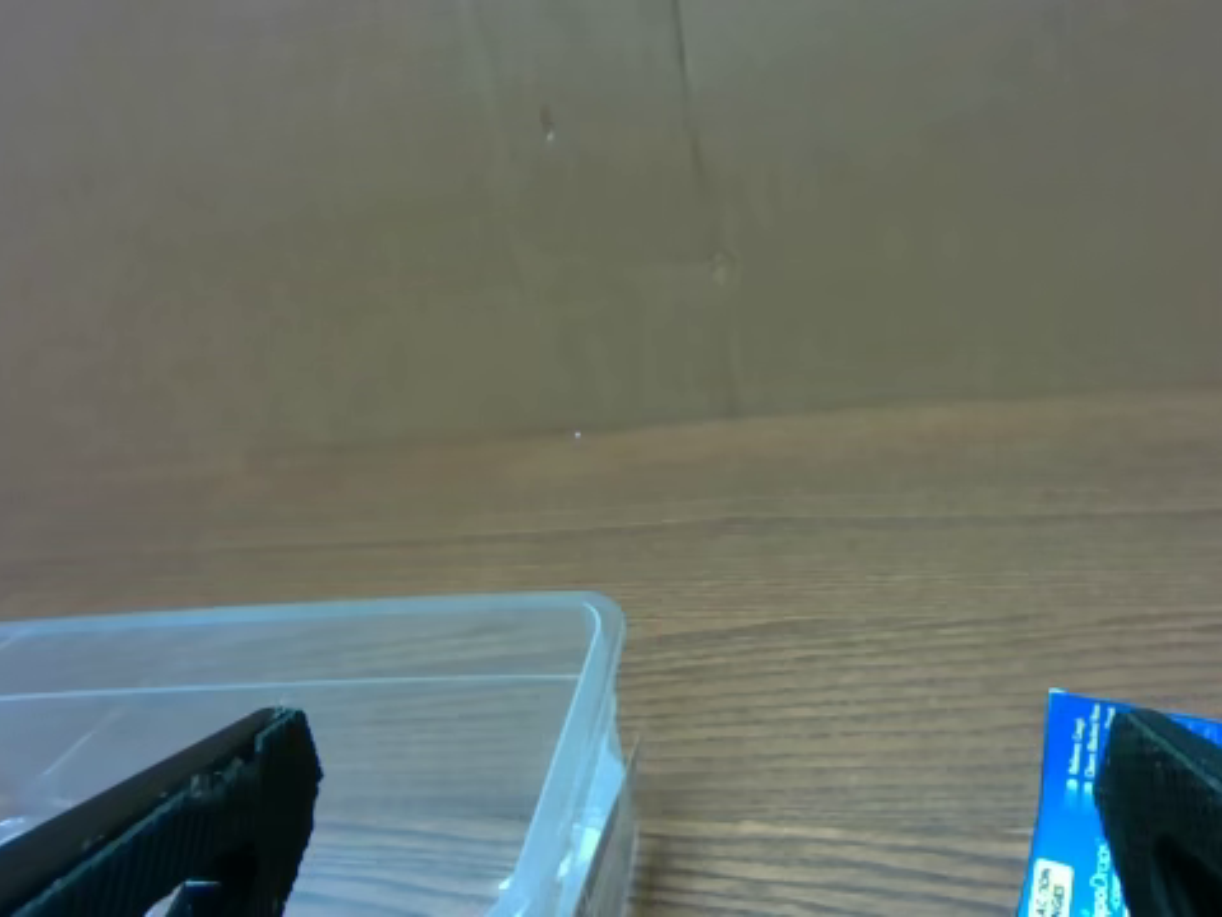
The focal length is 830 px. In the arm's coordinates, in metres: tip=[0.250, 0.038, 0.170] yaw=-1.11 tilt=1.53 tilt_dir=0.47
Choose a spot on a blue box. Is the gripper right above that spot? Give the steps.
Blue box: at (1055, 874)
Spot straight below the gripper: below the image
Gap right in the image ~ 0.082 m
Gap up in the image ~ 0.090 m
Image right, in the arm's axes = (cos(yaw), sin(yaw)) = (cos(-1.11), sin(-1.11)) = (0.445, -0.896)
Image up, in the arm's axes = (-sin(yaw), cos(yaw)) = (0.896, 0.445)
Move = gap right * image right + gap up * image up = 0.082 * (0.445, -0.896) + 0.090 * (0.896, 0.445) = (0.117, -0.033) m
Goal = tip + move = (0.250, 0.038) + (0.117, -0.033) = (0.367, 0.005) m
Distance to move = sqrt(0.117**2 + (-0.033)**2) = 0.122 m
Lined up (within 0.02 m)? 0.122 >= 0.02, so no
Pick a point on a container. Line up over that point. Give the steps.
Container: at (451, 689)
Spot straight below the gripper: below the image
Gap right in the image ~ -0.111 m
Gap up in the image ~ 0.165 m
Image right, in the arm's axes = (cos(yaw), sin(yaw)) = (cos(-1.11), sin(-1.11)) = (0.445, -0.896)
Image up, in the arm's axes = (-sin(yaw), cos(yaw)) = (0.896, 0.445)
Move = gap right * image right + gap up * image up = -0.111 * (0.445, -0.896) + 0.165 * (0.896, 0.445) = (0.098, 0.173) m
Goal = tip + move = (0.250, 0.038) + (0.098, 0.173) = (0.348, 0.211) m
Distance to move = sqrt(0.098**2 + 0.173**2) = 0.199 m
Lined up already (within 0.02 m)? 0.199 >= 0.02, so no
